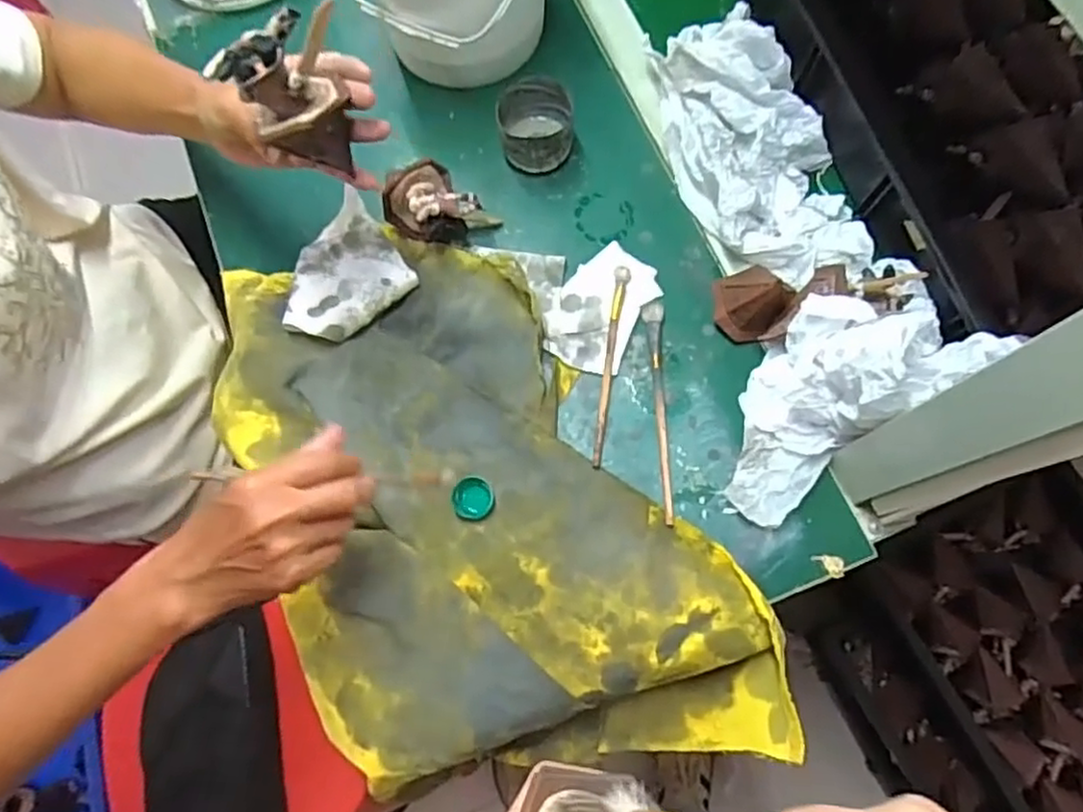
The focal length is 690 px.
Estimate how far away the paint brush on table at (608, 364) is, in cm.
56.7
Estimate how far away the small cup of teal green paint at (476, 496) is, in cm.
54.4
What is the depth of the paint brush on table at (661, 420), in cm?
55.7
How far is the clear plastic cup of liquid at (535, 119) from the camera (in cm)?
60.8
